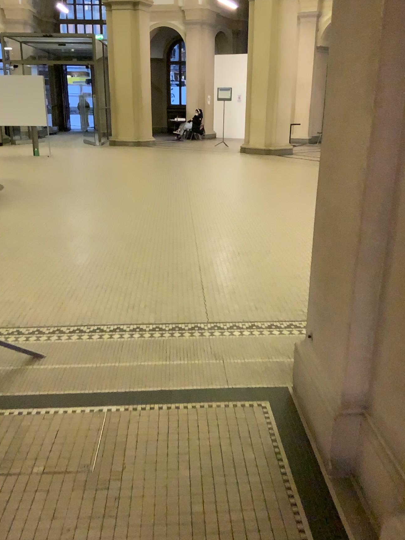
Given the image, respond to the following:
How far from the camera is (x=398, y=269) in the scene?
5.25ft

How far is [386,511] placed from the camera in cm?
163

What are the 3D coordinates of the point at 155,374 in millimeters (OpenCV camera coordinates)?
(-248, 553, 2654)

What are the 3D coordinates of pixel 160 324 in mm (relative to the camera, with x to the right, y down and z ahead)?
(-273, 357, 3229)

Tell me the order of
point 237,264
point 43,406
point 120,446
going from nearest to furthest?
point 120,446 < point 43,406 < point 237,264

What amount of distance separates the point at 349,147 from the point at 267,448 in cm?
125

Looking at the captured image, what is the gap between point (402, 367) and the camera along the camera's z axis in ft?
5.17

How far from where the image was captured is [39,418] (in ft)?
7.43

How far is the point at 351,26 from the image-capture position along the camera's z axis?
1.65 metres

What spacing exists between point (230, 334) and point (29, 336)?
1.23 meters

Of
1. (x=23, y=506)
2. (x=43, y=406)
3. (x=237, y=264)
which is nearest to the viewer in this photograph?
(x=23, y=506)

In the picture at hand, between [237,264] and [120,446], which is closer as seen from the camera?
[120,446]

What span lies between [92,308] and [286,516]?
209 centimetres

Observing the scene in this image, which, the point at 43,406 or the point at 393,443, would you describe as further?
the point at 43,406

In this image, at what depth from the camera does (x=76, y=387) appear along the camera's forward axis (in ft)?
8.22

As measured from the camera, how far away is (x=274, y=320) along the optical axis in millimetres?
3270

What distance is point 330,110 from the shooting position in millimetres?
1944

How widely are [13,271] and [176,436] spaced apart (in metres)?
2.54

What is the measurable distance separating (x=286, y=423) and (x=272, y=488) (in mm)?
419

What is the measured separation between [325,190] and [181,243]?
296 cm

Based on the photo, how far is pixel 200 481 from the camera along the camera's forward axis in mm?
1910

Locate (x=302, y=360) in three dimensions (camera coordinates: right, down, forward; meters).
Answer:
(0.48, 0.43, 2.37)

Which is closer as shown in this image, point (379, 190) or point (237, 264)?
point (379, 190)
